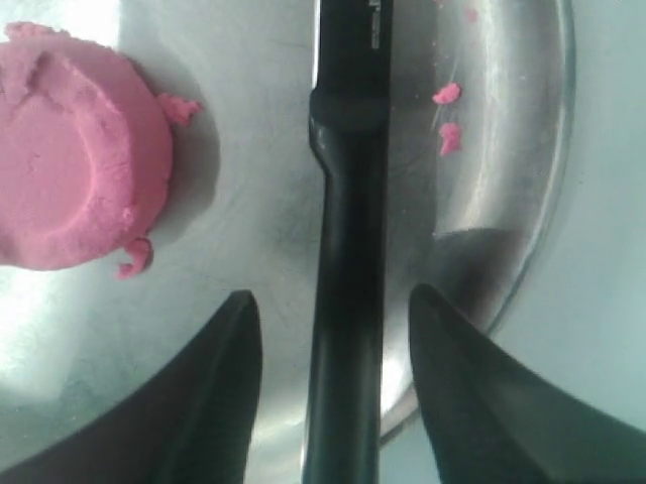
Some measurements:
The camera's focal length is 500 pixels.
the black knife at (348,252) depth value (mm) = 123
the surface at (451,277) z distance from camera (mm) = 147
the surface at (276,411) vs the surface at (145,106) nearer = surface at (145,106)
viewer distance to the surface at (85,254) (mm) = 129
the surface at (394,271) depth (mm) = 149
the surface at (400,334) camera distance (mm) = 152
